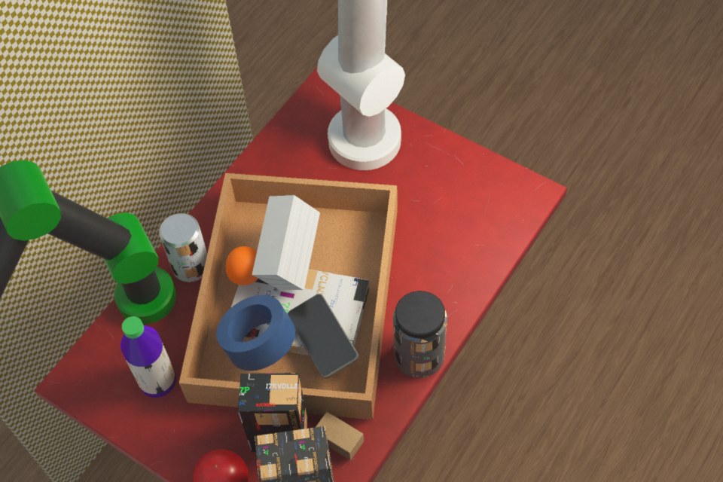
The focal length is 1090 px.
What is the distance between the camera and the can near (184, 246)?
1.8 metres.
Is pixel (318, 91) less than 3.5 metres away from where the picture was taken? Reply YES or NO.
YES.
How far back from the lens is pixel (220, 108)?
2.3 metres.
How far into the scene is the phone near (322, 336), counting from the camera?
1.8 metres.
